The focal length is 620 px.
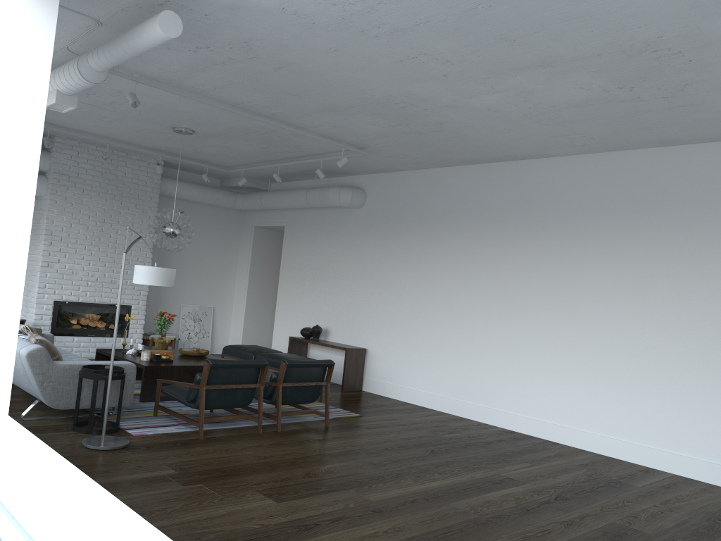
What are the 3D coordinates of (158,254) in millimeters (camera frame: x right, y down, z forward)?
(-3479, -273, 10769)

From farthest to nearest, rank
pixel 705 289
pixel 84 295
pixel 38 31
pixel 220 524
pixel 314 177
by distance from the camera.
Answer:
pixel 314 177 > pixel 84 295 > pixel 705 289 > pixel 220 524 > pixel 38 31

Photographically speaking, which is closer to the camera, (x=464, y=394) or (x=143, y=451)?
(x=143, y=451)

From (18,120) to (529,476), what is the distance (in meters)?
4.63

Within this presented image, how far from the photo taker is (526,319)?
7.33 m

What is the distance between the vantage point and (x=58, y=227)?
29.7 feet

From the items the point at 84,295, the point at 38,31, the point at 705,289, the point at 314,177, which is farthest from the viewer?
the point at 314,177

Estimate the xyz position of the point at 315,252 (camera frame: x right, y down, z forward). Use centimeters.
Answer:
(-73, -29, 1024)

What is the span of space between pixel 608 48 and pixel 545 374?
3953 mm

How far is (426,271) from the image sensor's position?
8.50 m

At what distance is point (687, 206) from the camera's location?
243 inches

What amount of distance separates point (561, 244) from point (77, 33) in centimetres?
526

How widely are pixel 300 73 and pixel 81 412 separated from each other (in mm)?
3787

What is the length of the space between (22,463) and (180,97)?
4701mm

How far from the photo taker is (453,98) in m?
5.58

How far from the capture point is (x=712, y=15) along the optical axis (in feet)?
11.9

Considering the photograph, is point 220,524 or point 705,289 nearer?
point 220,524

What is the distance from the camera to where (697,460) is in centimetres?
586

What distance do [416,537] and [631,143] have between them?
463 centimetres

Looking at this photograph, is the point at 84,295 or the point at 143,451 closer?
the point at 143,451

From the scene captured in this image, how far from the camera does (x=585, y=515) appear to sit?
4461 millimetres

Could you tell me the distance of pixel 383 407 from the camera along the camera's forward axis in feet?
26.0

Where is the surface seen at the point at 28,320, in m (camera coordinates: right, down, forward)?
(-4.80, 0.73, 9.03)
